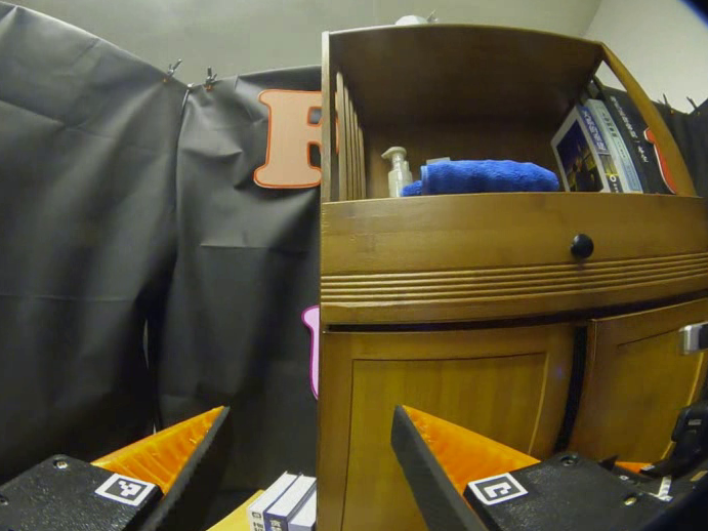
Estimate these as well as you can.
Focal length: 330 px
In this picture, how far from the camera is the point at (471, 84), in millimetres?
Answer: 572 millimetres or so.
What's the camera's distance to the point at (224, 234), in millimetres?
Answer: 662 millimetres from the camera.
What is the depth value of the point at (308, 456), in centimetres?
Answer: The camera is 60.7 centimetres from the point at (308, 456).
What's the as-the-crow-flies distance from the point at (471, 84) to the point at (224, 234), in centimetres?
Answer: approx 65.7 centimetres
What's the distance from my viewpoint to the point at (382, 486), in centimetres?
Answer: The point at (382, 486) sits about 30.5 centimetres away.
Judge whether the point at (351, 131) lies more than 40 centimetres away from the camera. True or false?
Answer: True
